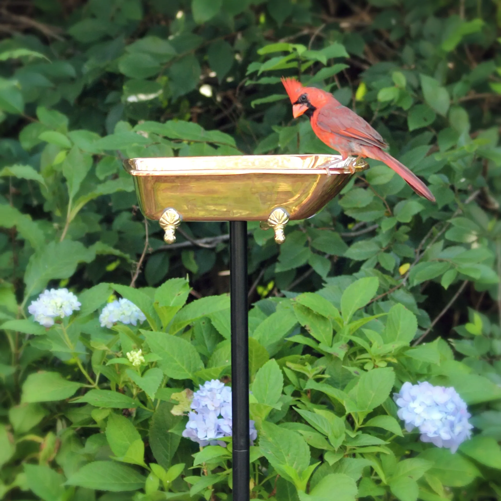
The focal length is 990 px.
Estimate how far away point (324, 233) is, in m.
1.575
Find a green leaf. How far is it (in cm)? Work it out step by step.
Position in the image: (107, 477)
Edges: (70, 476), (145, 479)
Size in the image = √((145 - 70)² + (479 - 476)²) = 75 px
Real size ≈ 9.1 cm
Distance = focal length × real size / size in the image = 990 × 9.1 / 75 = 120.1 cm
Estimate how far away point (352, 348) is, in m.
1.320
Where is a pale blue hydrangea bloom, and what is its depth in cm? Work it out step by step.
Position in the image: (434, 414)
Edges: (400, 390), (469, 437)
Size in the image = √((469 - 400)² + (437 - 390)²) = 83 px
Real size ≈ 10.1 cm
Distance = focal length × real size / size in the image = 990 × 10.1 / 83 = 120.5 cm
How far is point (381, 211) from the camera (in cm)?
151.6
